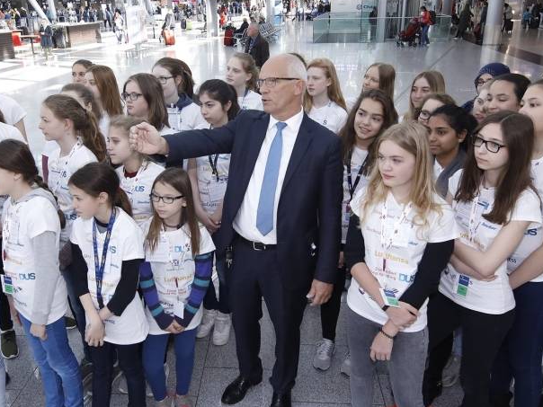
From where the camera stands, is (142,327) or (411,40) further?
(411,40)

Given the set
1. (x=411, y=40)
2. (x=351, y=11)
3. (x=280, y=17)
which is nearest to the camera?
(x=411, y=40)

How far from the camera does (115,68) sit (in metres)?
16.5

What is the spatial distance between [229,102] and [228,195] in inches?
45.0

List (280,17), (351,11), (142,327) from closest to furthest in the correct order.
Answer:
1. (142,327)
2. (351,11)
3. (280,17)

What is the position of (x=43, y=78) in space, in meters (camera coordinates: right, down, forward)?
(-7.20, -3.95, 15.09)

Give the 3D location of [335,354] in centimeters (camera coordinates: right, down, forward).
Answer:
(44, 106, 359)

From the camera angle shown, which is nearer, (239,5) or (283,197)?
(283,197)

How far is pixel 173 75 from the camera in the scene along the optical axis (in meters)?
4.06

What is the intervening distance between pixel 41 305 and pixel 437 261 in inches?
73.3

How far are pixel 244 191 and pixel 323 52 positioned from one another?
1903 cm

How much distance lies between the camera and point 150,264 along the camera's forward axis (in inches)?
104

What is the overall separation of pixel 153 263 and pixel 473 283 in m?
1.59

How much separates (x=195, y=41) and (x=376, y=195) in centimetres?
2548

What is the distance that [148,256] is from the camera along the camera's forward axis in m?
2.62

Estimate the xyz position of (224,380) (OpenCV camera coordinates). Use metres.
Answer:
(-0.32, 1.15, 3.29)

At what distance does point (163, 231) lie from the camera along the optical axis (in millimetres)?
2615

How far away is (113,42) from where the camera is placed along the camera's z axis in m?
26.5

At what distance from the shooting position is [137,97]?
3.31 metres

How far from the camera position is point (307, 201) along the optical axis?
2.55 meters

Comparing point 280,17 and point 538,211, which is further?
point 280,17

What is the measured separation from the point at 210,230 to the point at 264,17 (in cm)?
3089

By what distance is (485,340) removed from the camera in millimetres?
2446
